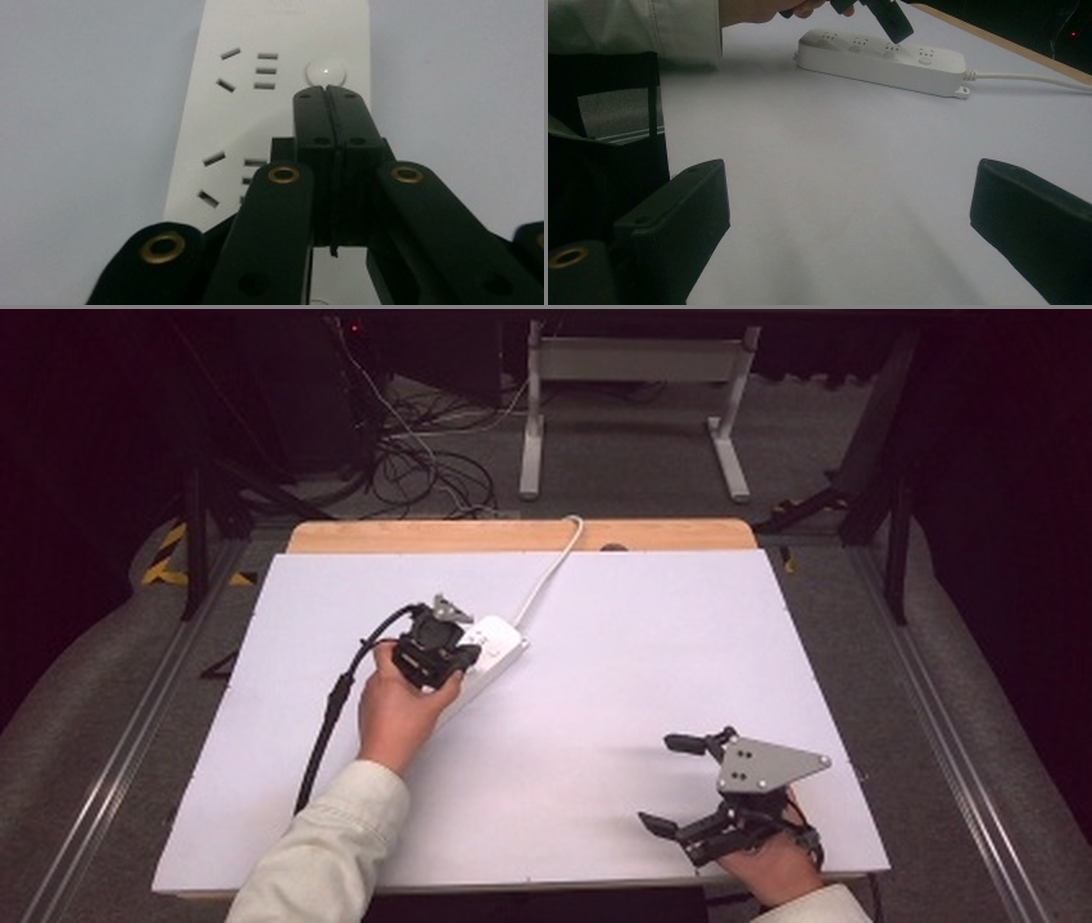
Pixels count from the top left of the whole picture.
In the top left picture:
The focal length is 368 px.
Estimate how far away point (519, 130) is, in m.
0.164
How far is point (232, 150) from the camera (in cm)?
13.1
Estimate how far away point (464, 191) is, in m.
0.155
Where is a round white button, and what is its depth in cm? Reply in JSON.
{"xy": [326, 69], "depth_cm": 14.1}
